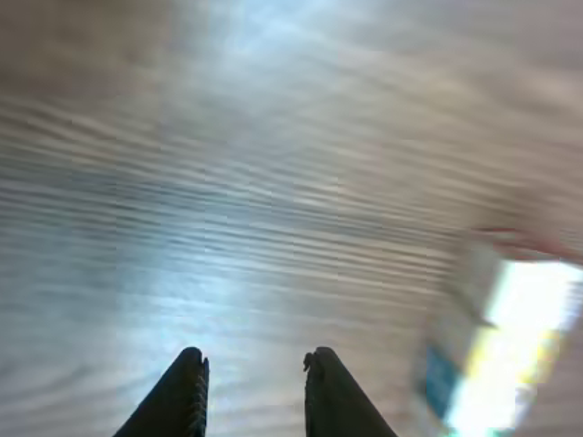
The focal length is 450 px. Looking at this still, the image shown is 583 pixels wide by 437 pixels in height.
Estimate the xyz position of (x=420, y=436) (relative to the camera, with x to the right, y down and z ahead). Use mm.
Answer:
(68, 116, 247)

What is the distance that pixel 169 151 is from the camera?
15.4 centimetres

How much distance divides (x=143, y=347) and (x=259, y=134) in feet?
0.344

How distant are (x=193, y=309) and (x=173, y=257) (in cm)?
2.7

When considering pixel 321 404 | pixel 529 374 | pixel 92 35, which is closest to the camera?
pixel 321 404

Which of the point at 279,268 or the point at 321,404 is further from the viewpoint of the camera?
the point at 279,268

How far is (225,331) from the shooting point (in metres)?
0.196

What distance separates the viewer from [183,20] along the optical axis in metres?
0.137

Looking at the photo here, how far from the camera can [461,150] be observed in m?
0.183

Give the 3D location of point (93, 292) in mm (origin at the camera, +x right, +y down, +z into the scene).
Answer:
(-78, 29, 172)

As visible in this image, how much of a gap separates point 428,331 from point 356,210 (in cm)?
8.2

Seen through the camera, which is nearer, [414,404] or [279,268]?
[279,268]

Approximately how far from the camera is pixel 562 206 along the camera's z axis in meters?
0.210

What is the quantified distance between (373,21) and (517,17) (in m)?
0.054

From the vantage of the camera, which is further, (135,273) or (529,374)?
(529,374)

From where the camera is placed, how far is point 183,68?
14.3 cm

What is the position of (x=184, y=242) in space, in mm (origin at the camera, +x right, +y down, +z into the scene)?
(-42, 9, 172)

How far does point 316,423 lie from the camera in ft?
0.261

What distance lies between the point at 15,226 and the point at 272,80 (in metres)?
0.104

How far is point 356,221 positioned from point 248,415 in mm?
114

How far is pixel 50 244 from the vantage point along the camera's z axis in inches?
6.23

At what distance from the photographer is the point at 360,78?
0.160m

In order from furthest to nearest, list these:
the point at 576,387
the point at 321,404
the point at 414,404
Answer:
the point at 576,387 → the point at 414,404 → the point at 321,404
